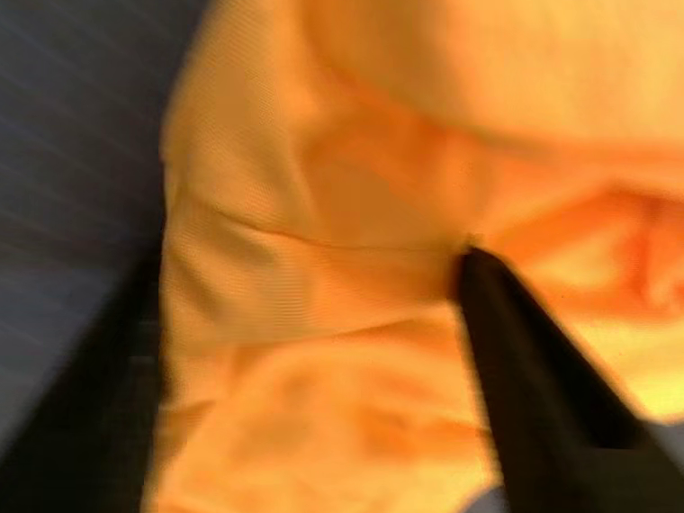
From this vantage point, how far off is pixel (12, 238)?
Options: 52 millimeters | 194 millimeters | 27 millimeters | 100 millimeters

100 millimeters

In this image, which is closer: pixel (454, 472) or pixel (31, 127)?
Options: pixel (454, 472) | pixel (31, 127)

pixel (31, 127)

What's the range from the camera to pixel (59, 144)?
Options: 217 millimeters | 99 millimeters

99 millimeters

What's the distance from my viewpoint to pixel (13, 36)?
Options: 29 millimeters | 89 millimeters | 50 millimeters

89 millimeters

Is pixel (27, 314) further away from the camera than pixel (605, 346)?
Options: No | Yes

No

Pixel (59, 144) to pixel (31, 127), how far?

5 millimeters

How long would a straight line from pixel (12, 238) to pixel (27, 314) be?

16 millimeters

